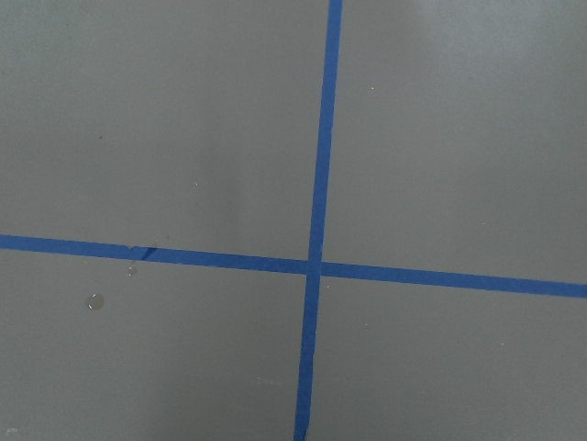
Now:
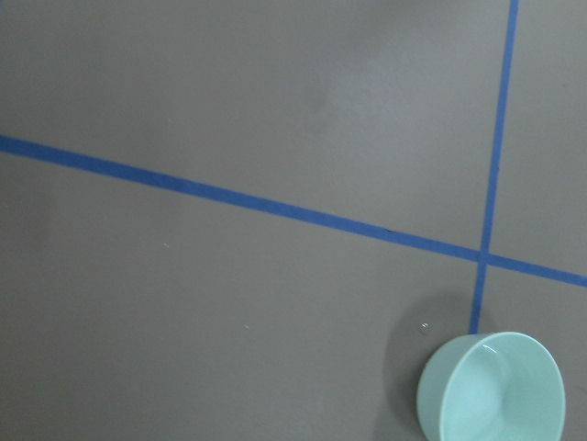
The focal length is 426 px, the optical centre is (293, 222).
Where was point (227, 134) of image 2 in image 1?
[535, 227]
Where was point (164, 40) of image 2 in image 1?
[463, 151]
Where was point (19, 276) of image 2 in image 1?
[381, 384]
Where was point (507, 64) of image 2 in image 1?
out of view
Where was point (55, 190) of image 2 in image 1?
[396, 306]
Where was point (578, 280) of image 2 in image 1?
out of view
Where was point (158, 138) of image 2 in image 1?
[472, 243]
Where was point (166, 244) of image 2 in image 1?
[496, 343]
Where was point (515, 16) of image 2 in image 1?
out of view
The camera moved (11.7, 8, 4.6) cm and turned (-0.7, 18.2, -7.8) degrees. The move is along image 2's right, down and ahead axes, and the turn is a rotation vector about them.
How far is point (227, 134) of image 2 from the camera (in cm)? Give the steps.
Match in image 1: (535, 227)
Lens distortion: small
With the camera's turn undone = (535, 227) rotated by (0.7, -18.2, 7.8) degrees = (377, 242)
Parallax in x = 377 - 227 = 150 px
Pixels from centre = 377 - 293 = 84 px
Depth = (focal length * move right - pixels from centre * move ahead) / parallax = (426 * 11.7 - 84 * 4.6) / 150 = (4984.2 - 386.4) / 150 = 4597.8 / 150 = 30.7 cm
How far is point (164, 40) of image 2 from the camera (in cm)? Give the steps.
Match in image 1: (463, 151)
Lens distortion: small
With the camera's turn undone = (463, 151) rotated by (0.7, -18.2, 7.8) degrees = (328, 164)
Parallax in x = 328 - 164 = 164 px
Pixels from centre = 328 - 293 = 35 px
Depth = (focal length * move right - pixels from centre * move ahead) / parallax = (426 * 11.7 - 35 * 4.6) / 164 = (4984.2 - 161) / 164 = 4823.2 / 164 = 29.4 cm
